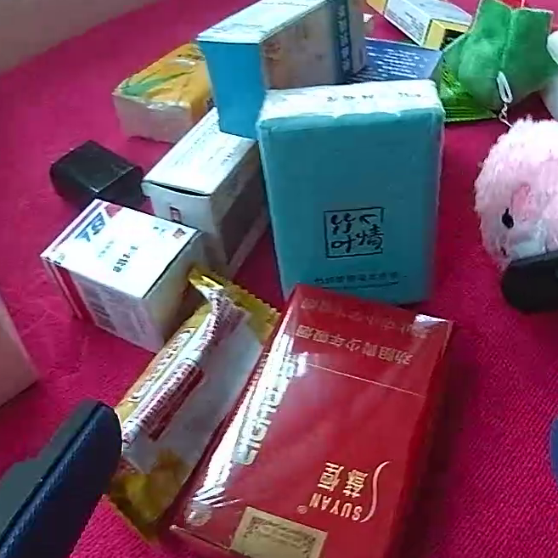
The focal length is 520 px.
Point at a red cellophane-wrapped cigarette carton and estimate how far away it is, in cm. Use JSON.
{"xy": [305, 489], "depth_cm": 11.6}
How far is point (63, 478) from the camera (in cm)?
8.1
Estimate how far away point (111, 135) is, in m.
0.271
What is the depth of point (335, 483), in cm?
11.8
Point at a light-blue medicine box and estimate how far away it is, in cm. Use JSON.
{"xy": [347, 155], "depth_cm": 14.1}
